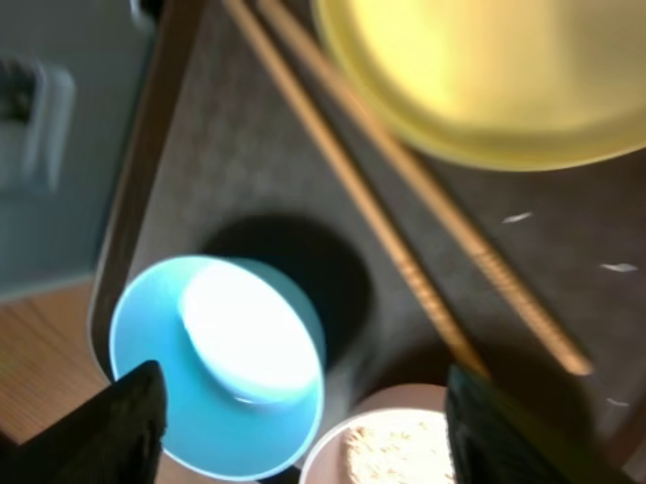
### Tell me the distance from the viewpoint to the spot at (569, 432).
21.8 cm

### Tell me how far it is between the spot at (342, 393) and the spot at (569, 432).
11.4 cm

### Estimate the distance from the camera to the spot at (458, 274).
21.9 cm

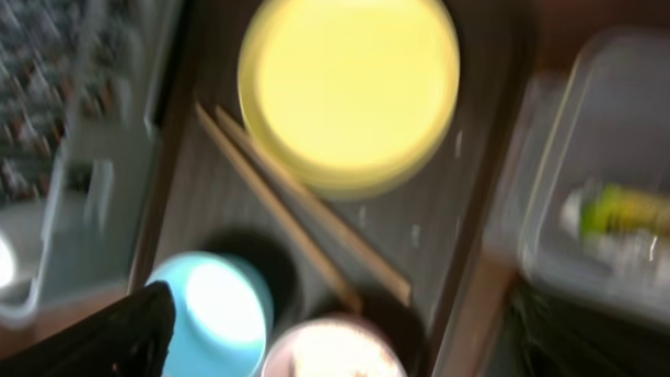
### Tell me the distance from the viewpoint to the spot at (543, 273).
27.7 cm

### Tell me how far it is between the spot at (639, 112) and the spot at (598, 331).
27.4 cm

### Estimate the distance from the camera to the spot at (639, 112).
26.1 cm

